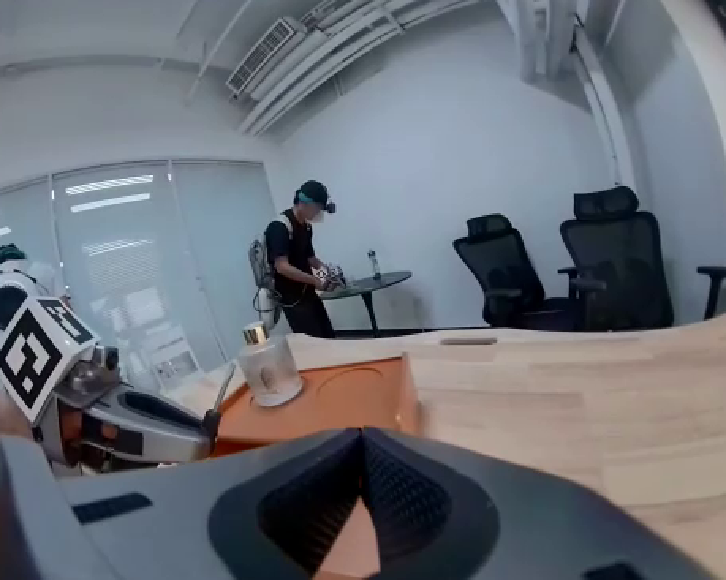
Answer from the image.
What's the 3D distance the point at <500, 400> to the point at <495, 454>? Round it. Say it as you would aloud.

nine centimetres

Range to the point at <217, 327>? Round it. Say it as you would aloud.

one hundred ninety-eight centimetres

Give me the range from the camera to the point at <184, 222>. Round it. Say it as you would aloud.

one hundred eighty-three centimetres

Quick one: the point at <495, 454> or the point at <495, 354>, which is farther out from the camera?

the point at <495, 354>

What is the distance between the point at <190, 278> and the point at <438, 248>, measured point to point? Round it. Say it as you would aloud.

two hundred eighteen centimetres

Next, the distance between the point at <495, 354> and the point at <184, 222>. Round it. Say it as you would aloud.

two hundred forty-six centimetres

From the viewpoint of this shot, is the point at <190, 278> under 95 centimetres away?

no

